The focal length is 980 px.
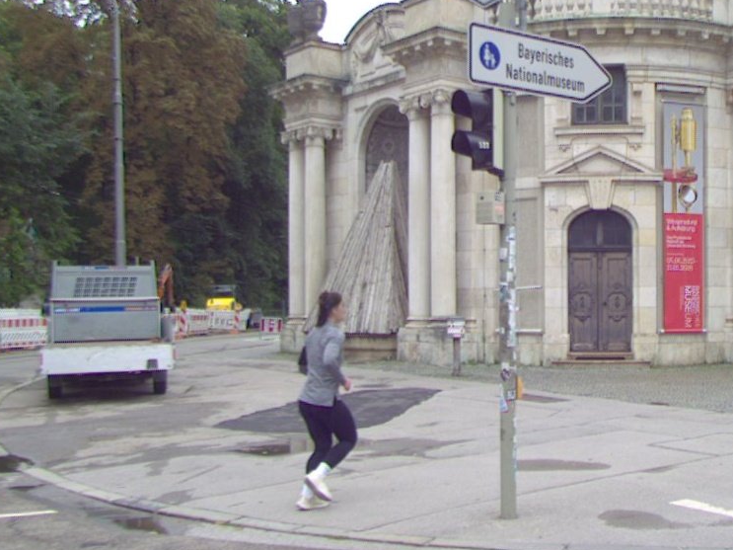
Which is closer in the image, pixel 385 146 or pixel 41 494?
pixel 41 494

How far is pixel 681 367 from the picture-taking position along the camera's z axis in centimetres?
1973

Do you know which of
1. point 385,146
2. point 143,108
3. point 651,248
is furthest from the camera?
point 143,108

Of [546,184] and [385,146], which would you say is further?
[385,146]

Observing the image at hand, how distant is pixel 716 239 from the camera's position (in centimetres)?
2088

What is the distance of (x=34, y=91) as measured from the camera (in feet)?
162

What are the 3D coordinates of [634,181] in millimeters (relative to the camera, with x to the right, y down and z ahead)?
(5766, -1943, 20503)

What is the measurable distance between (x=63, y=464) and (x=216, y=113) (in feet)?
160

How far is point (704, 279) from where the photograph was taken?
2074cm

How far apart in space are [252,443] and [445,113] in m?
12.3

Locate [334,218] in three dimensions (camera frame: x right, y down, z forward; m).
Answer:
(-0.78, -1.48, 27.46)

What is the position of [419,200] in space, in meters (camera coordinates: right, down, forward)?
(1.29, -1.65, 22.74)

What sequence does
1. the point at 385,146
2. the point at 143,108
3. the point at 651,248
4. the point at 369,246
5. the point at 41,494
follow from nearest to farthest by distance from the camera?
the point at 41,494 → the point at 651,248 → the point at 369,246 → the point at 385,146 → the point at 143,108

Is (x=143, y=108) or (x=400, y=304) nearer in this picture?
(x=400, y=304)

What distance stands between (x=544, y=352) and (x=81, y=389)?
9.43 metres

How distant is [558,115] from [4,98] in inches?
1382

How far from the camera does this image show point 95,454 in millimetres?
11300

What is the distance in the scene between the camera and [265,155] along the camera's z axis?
66645mm

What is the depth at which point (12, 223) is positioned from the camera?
1814 inches

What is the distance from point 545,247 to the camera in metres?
21.2

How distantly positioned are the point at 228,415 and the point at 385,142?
13648 millimetres

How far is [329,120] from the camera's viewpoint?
27.1 metres

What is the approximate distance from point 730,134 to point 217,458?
599 inches
